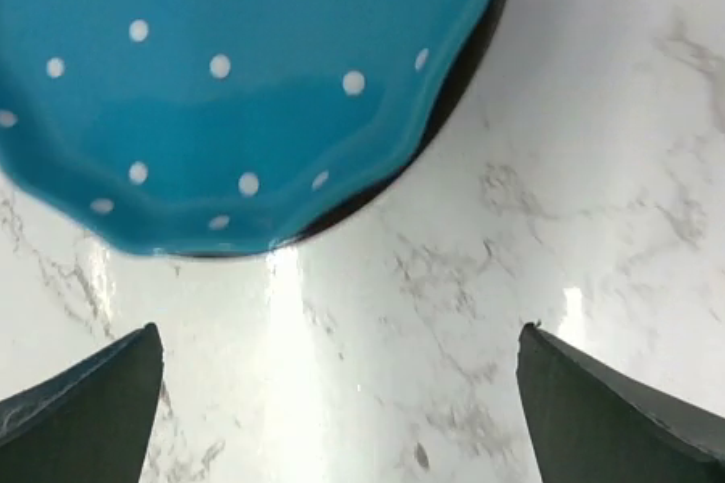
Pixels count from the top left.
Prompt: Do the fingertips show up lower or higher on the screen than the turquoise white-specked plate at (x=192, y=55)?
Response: lower

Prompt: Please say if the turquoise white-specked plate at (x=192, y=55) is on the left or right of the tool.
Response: left

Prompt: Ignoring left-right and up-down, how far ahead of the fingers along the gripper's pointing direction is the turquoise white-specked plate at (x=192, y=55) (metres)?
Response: 0.107 m

